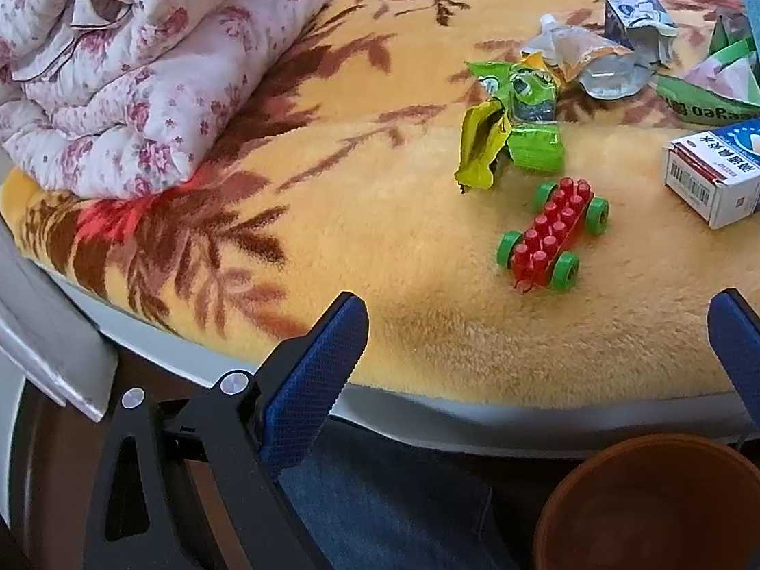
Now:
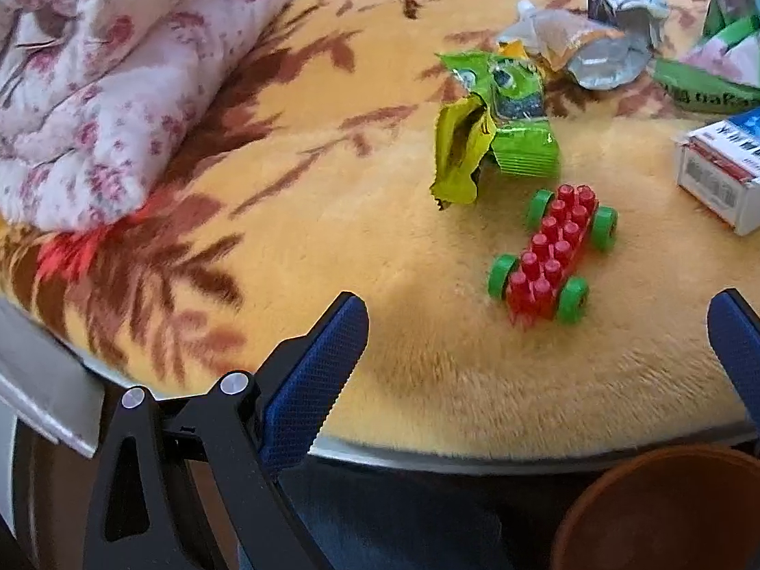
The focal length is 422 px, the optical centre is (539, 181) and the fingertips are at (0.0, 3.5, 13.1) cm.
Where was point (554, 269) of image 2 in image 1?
[550, 243]
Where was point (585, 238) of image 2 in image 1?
[579, 222]
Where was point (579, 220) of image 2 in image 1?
[575, 206]
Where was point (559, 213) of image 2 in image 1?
[559, 200]
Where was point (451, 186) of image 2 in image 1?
[472, 174]
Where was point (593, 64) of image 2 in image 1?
[601, 77]
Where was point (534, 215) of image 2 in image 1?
[539, 201]
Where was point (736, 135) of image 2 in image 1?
[716, 143]
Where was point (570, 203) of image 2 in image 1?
[568, 192]
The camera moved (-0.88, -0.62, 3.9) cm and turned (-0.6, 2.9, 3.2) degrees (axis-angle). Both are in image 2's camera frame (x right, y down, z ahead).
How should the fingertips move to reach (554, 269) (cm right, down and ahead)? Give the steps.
In image 1: (550, 243)
Lens distortion: small
Corrected for the turn = (550, 243) rotated by (0.6, -2.9, -3.2) degrees = (532, 238)
Shift in y = 238 - 269 = -31 px
Pixels from centre = 238 - 181 = 57 px
Depth = (focal length · move down - pixels from centre · move ahead) / shift = (422 · (-0.62) - 57 · 3.9) / (-31) = (-261.64 - 222.3) / (-31) = -483.94 / (-31) = 15.6 cm
Right of the camera = (x - centre x) · depth / focal length = (554 - 539) · 15.6 / 422 = 0.6 cm
Down from the camera = (y - centre y) · depth / focal length = (269 - 181) · 15.6 / 422 = 3.3 cm
From the fingertips = (right, down, depth) - fingertips = (0.6, 3.3, 15.6) - (0.0, 3.5, 13.1) = (0.6, -0.2, 2.5) cm
Would closing now pinch that exact spot? no
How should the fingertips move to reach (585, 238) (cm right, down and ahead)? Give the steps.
In image 1: (579, 222)
Lens distortion: small
Corrected for the turn = (579, 222) rotated by (0.6, -2.9, -3.2) degrees = (560, 216)
Shift in x = 560 - 585 = -25 px
Pixels from centre = 560 - 539 = 21 px
Depth = (focal length · move right - pixels from centre · move ahead) / shift = (422 · (-0.88) - 21 · 3.9) / (-25) = (-371.36 - 81.9) / (-25) = -453.26 / (-25) = 18.1 cm
Right of the camera = (x - centre x) · depth / focal length = (585 - 539) · 18.1 / 422 = 2.0 cm
Down from the camera = (y - centre y) · depth / focal length = (238 - 181) · 18.1 / 422 = 2.4 cm
From the fingertips = (right, down, depth) - fingertips = (2.0, 2.4, 18.1) - (0.0, 3.5, 13.1) = (2.0, -1.1, 5.0) cm
Would closing now pinch that exact spot? no
